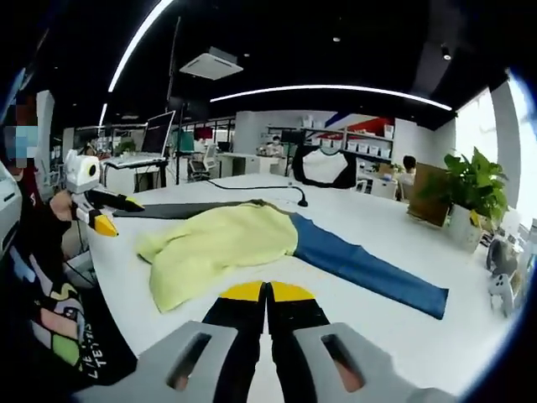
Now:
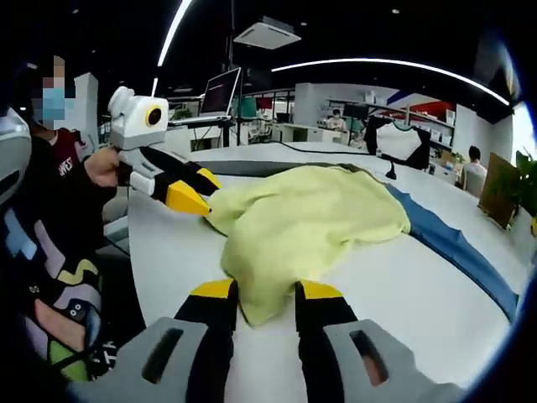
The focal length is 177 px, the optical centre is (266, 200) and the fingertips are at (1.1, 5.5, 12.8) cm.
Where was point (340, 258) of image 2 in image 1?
[218, 279]
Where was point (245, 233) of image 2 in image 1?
[160, 265]
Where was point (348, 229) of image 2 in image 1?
[230, 257]
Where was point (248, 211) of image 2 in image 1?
[165, 249]
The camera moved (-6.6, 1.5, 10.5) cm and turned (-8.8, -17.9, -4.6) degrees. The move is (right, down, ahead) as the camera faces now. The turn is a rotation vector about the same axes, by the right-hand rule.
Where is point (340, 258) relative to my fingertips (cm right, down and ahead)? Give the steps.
Same point in image 1: (218, 279)
Lens distortion: too large to triangulate
Depth by eye: about 15.1 cm
Right of the camera: about 6.9 cm
Down from the camera: about 5.4 cm
From the fingertips = (right, down, depth) - fingertips = (6.9, 5.4, 15.1) - (1.1, 5.5, 12.8) = (5.8, -0.1, 2.3) cm
Would the fingertips close on that exact spot? no
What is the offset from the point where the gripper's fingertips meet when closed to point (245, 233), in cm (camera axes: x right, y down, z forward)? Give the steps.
Same point in image 1: (160, 265)
Lens distortion: too large to triangulate
Depth by eye: about 14.7 cm
Right of the camera = (x - centre x) * depth / focal length = (245 - 266) * 14.7 / 177 = -1.7 cm
Down from the camera = (y - centre y) * depth / focal length = (233 - 200) * 14.7 / 177 = 2.7 cm
From the fingertips = (right, down, depth) - fingertips = (-1.7, 2.7, 14.7) - (1.1, 5.5, 12.8) = (-2.8, -2.8, 1.9) cm
Would the fingertips close on that exact spot? no
